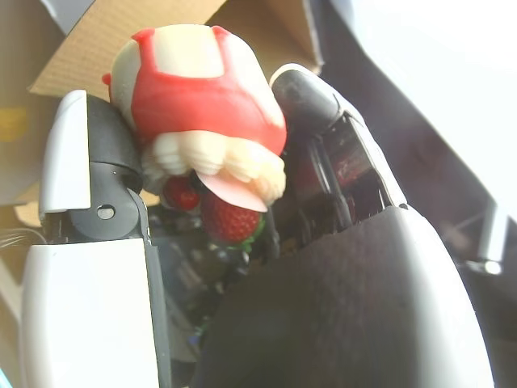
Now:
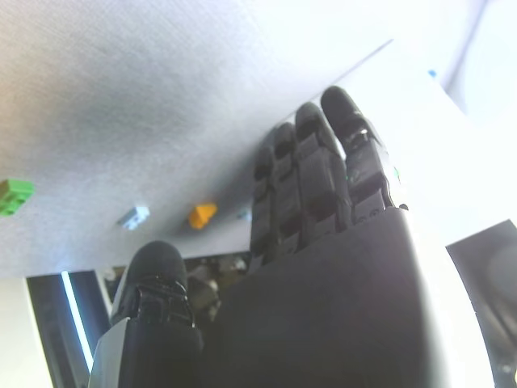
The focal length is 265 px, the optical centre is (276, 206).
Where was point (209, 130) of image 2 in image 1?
out of view
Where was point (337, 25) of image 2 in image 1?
out of view
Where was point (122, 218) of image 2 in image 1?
out of view
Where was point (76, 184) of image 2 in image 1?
out of view
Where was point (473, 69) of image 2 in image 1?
out of view
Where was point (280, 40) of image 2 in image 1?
out of view
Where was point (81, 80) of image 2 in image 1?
out of view
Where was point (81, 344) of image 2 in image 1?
out of view
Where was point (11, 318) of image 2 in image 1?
out of view
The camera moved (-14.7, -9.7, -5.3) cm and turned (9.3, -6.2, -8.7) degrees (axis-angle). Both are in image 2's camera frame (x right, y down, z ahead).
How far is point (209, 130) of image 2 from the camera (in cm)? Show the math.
In image 1: out of view, so can't triangulate
Depth by eye ≈ 24.2 cm
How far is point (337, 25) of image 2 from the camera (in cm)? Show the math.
In image 1: out of view, so can't triangulate
Depth by eye ≈ 20.5 cm
